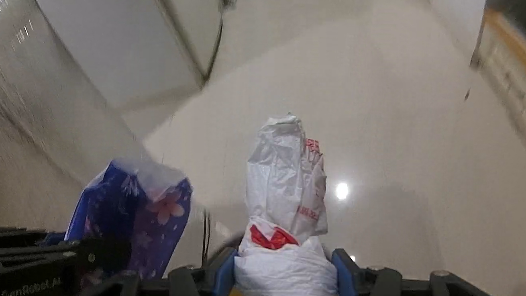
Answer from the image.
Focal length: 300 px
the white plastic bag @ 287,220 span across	4.1 cm
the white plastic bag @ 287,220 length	5.9 cm
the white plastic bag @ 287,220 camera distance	13.9 cm
